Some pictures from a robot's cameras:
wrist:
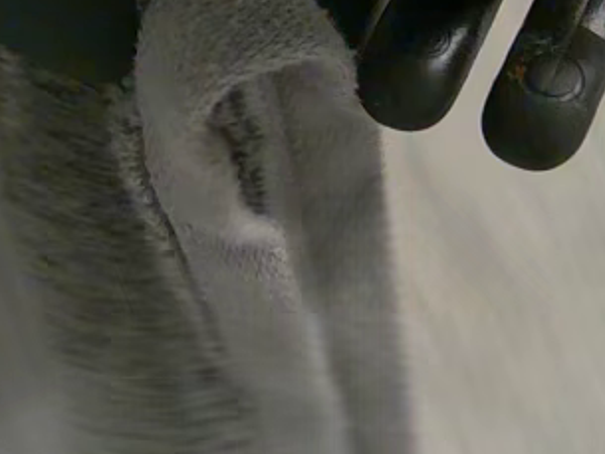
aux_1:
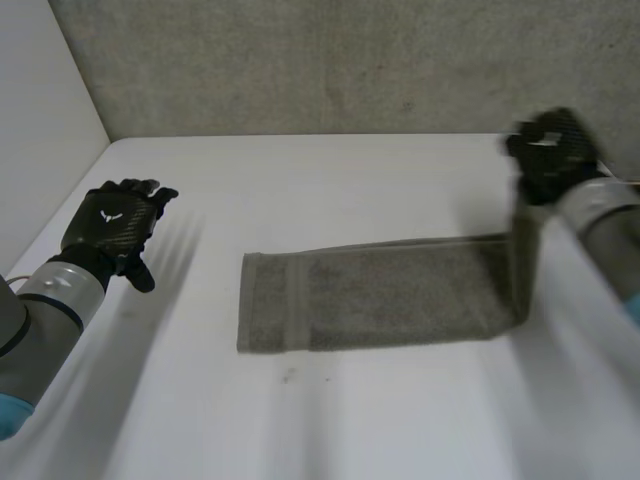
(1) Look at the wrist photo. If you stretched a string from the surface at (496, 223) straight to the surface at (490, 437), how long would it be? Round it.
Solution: 17 cm
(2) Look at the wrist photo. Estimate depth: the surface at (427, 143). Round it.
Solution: 59 cm
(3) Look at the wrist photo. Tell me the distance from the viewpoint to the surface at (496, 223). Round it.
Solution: 59 cm
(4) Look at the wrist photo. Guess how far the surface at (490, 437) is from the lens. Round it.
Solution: 62 cm
